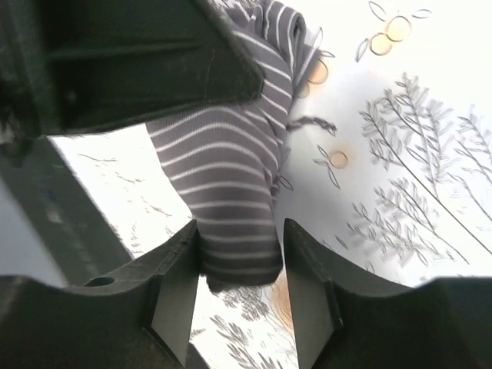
Measured at the fingertips, my distance to the cloth at pixel (219, 151) is 43 millimeters.
